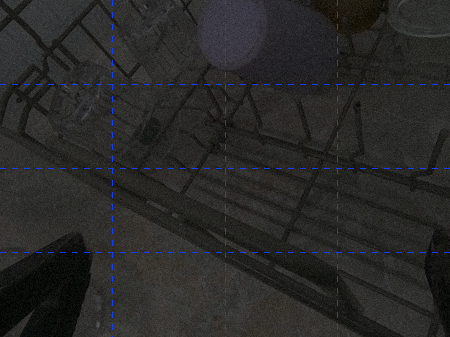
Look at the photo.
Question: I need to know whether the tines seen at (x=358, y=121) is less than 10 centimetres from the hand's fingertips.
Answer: no

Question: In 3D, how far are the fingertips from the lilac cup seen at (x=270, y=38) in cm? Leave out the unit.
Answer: 17.0

